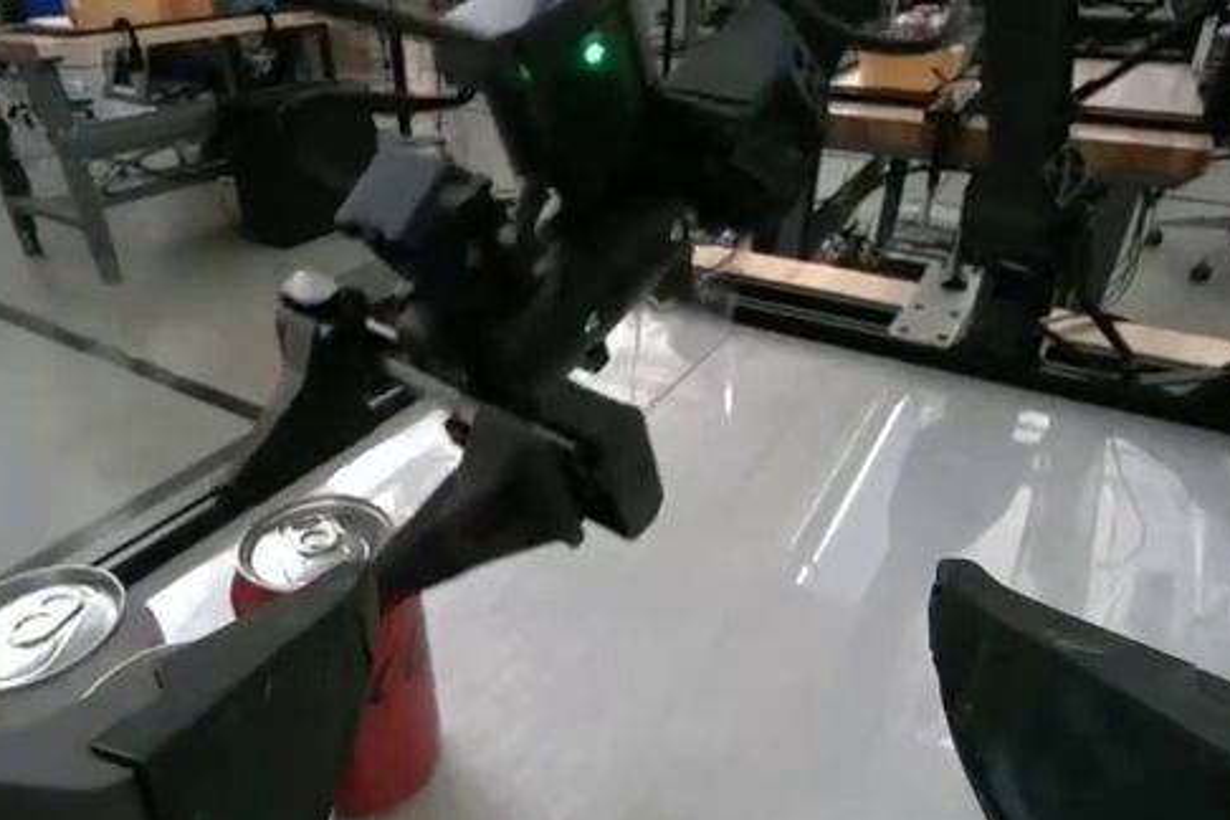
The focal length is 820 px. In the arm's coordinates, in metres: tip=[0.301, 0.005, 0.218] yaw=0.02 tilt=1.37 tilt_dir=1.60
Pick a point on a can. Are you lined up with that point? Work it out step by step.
Can: pixel (46, 628)
Where the gripper would land, going straight down: below the image
Offset right in the image ≈ -0.182 m
Offset up in the image ≈ 0.109 m
Image right, in the arm's axes = (cos(yaw), sin(yaw)) = (cos(0.02), sin(0.02)) = (1.000, 0.020)
Image up, in the arm's axes = (-sin(yaw), cos(yaw)) = (-0.020, 1.000)
Move = offset right * image right + offset up * image up = -0.182 * (1.000, 0.020) + 0.109 * (-0.020, 1.000) = (-0.184, 0.105) m
Goal = tip + move = (0.301, 0.005) + (-0.184, 0.105) = (0.117, 0.110) m
Length of the move = sqrt((-0.184)^2 + 0.105^2) = 0.212 m
Lined up (within 0.02 m)? 0.212 >= 0.02, so no
